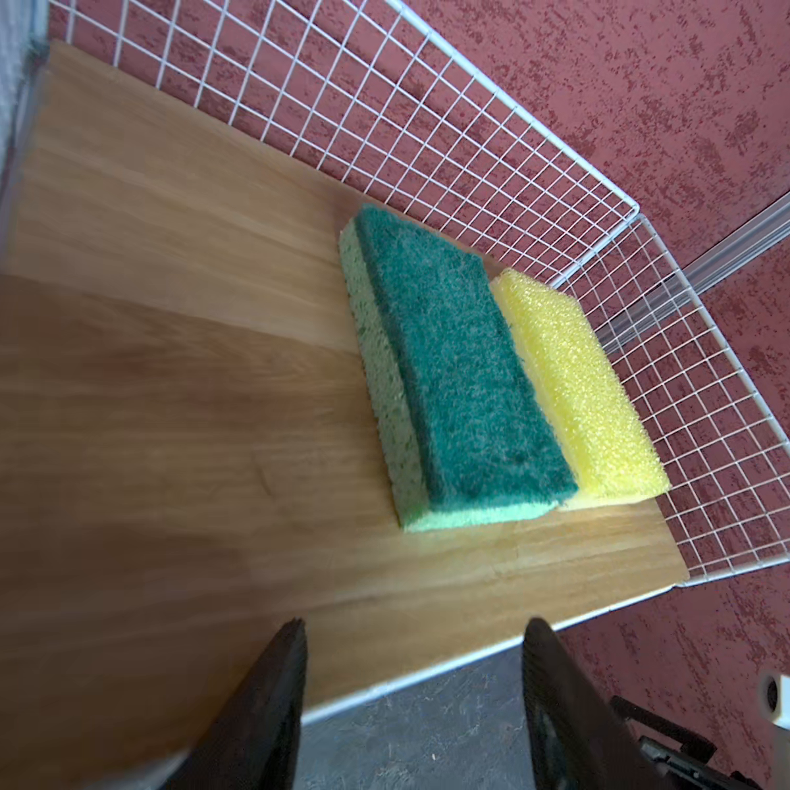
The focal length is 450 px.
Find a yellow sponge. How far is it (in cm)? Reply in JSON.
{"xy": [592, 415], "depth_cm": 20.2}
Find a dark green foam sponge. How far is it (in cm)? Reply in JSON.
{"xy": [478, 467], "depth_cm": 13.8}
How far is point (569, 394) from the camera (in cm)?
19.9
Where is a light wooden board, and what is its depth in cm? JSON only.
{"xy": [166, 508], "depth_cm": 9.8}
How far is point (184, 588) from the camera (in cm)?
9.3
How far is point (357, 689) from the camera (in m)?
0.106
